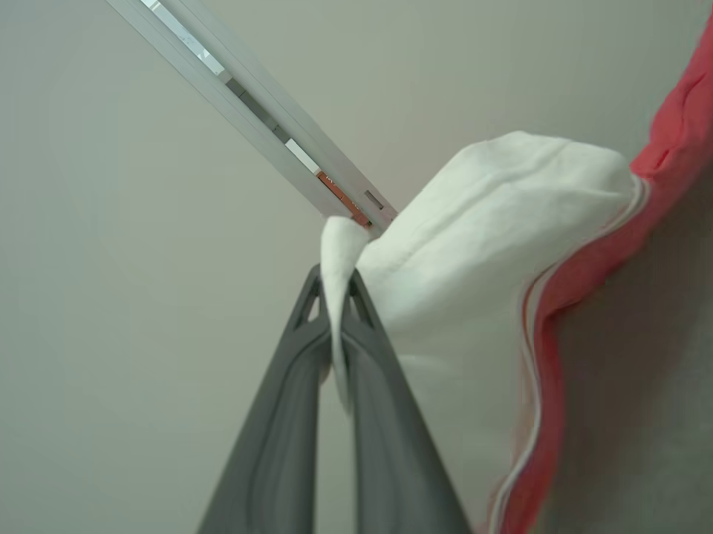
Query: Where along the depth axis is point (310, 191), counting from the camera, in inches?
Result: Around 19.8in.
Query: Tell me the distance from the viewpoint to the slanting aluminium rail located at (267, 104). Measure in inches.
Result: Around 18.8in.
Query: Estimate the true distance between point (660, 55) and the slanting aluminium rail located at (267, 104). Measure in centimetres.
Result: Around 69.2cm.
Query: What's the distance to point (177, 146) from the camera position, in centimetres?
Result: Around 45.0cm.
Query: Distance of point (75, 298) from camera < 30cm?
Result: No.
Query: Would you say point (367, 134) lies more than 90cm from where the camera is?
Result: No.
